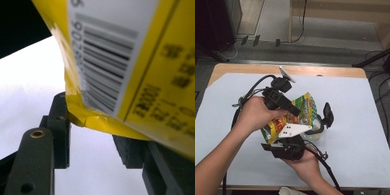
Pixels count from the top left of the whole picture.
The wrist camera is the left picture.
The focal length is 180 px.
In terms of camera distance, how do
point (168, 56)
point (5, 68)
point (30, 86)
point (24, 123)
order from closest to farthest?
point (168, 56) → point (24, 123) → point (30, 86) → point (5, 68)

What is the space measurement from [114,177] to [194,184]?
0.133 m

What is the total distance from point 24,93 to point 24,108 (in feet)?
0.109

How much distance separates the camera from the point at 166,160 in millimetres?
63

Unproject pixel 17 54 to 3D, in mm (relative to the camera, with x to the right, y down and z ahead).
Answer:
(-171, -93, 359)

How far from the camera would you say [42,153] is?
6.0 centimetres

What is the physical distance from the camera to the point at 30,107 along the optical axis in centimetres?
25.5

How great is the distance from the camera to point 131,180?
17.3 centimetres

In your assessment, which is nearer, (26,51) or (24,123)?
(24,123)

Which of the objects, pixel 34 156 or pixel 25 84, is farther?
pixel 25 84

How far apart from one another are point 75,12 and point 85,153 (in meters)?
0.173

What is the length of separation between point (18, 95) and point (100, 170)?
17.9 centimetres

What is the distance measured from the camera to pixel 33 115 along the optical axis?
0.802 feet

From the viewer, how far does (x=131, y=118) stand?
0.059m

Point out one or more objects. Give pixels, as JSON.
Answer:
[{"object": "barcode", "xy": [104, 61]}]

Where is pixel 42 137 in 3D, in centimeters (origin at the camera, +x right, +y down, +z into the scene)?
(-2.2, 1.6, 6.8)

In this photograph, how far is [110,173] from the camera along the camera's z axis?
180 millimetres

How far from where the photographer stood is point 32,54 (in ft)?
1.146
